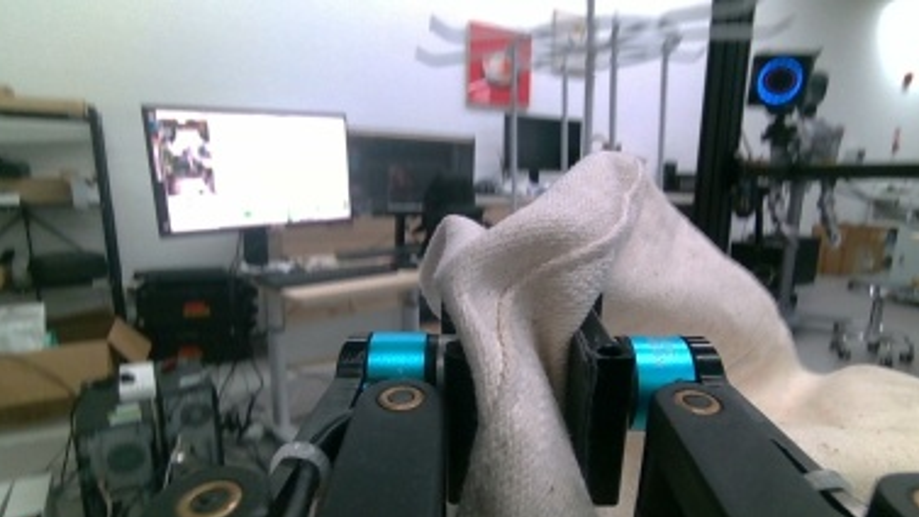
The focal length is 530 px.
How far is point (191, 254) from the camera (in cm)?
283.7
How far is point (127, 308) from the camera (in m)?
2.554
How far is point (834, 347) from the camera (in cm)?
323.5
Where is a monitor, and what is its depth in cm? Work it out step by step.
Pixel: (247, 167)
Endpoints: (149, 171), (347, 163)
Span in pixels = sqrt((347 - 149)^2 + (171 - 163)^2) = 198 px
Physical span: about 60.3 cm
Depth = focal length * physical span / span in pixels = 530 * 60.3 / 198 = 161.4 cm
